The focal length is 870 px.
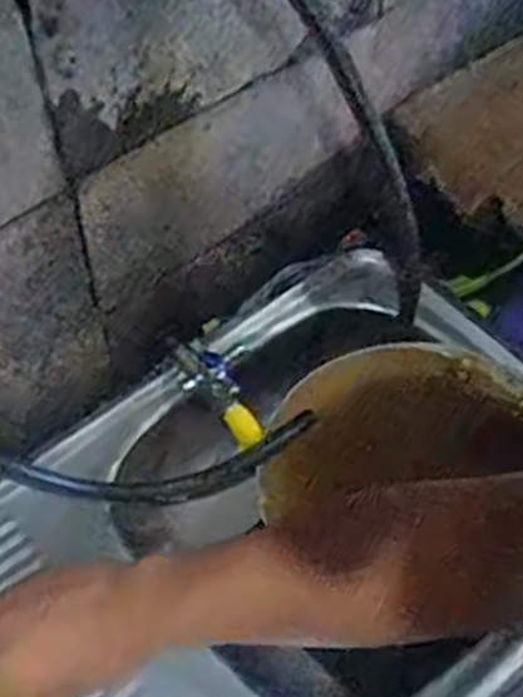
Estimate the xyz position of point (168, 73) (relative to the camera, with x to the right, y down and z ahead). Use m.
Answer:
(-0.063, -0.186, 0.617)

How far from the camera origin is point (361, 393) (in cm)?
81.9

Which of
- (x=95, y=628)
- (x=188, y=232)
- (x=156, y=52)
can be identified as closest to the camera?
(x=95, y=628)

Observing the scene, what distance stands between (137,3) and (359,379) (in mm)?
394

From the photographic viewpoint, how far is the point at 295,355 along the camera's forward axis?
0.918 metres

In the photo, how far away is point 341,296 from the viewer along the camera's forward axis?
892mm

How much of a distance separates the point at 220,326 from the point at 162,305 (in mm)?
90

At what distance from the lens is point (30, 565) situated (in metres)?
0.726

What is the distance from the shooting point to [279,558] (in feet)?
1.725

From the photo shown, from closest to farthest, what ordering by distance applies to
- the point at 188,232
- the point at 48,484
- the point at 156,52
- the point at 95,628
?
the point at 95,628, the point at 156,52, the point at 48,484, the point at 188,232

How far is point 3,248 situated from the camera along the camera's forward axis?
617 millimetres

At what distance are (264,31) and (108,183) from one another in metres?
0.155

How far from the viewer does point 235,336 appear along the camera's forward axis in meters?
0.872

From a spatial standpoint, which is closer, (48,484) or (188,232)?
(48,484)

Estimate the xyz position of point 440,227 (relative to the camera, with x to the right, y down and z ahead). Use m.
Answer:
(0.167, -0.111, 0.822)

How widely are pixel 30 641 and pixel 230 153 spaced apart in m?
0.407

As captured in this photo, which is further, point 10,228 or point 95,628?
point 10,228

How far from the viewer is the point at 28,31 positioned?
0.518 meters

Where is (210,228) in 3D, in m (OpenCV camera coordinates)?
(-0.044, -0.102, 0.772)

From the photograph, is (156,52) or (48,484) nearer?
(156,52)

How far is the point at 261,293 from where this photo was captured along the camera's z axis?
862 millimetres

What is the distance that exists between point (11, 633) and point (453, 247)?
53.1 cm

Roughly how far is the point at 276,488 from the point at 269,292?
8.13 inches
